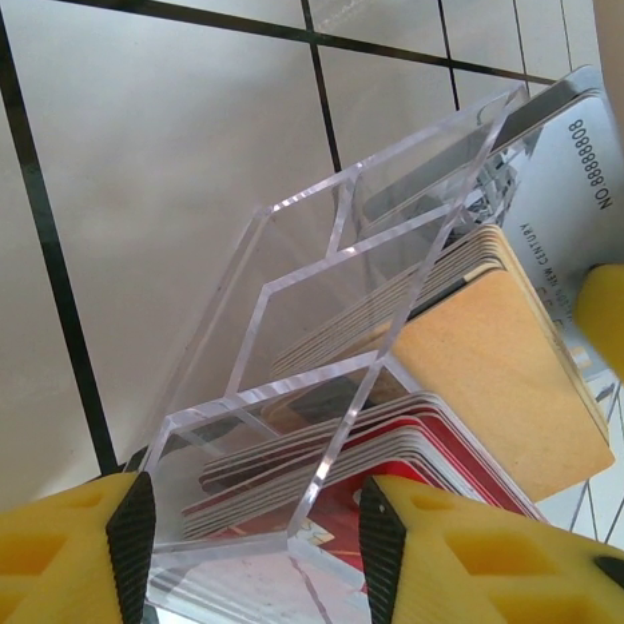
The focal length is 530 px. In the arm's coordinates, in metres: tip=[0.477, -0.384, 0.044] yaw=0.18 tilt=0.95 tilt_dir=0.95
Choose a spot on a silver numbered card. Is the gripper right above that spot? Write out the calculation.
Silver numbered card: at (572, 183)
Where the gripper would land: (206, 487)
Error right in the image ≈ 0.053 m
Error up in the image ≈ 0.062 m
Image right, in the arm's axes = (cos(yaw), sin(yaw)) = (cos(0.18), sin(0.18)) = (0.984, 0.179)
Image up, in the arm's axes = (-sin(yaw), cos(yaw)) = (-0.179, 0.984)
Move = error right × image right + error up × image up = 0.053 × (0.984, 0.179) + 0.062 × (-0.179, 0.984) = (0.041, 0.070) m
Goal = tip + move = (0.477, -0.384) + (0.041, 0.070) = (0.518, -0.314) m
Length of the move = √(0.041² + 0.070²) = 0.081 m
Lined up (within 0.02 m)? 0.081 ≥ 0.02, so no
